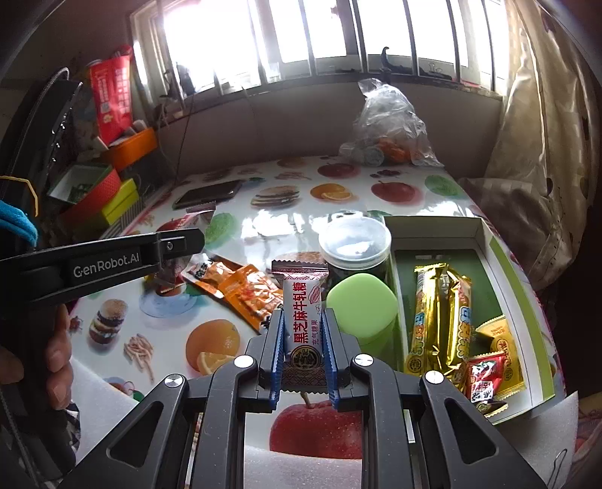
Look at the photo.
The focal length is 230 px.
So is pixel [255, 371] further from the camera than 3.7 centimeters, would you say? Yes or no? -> yes
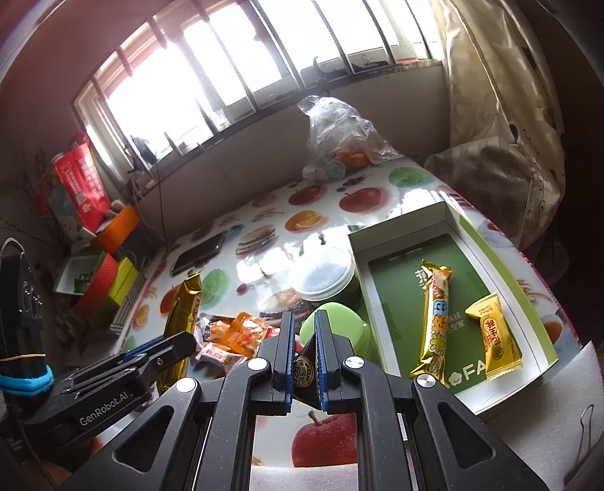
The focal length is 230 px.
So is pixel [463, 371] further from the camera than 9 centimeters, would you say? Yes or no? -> yes
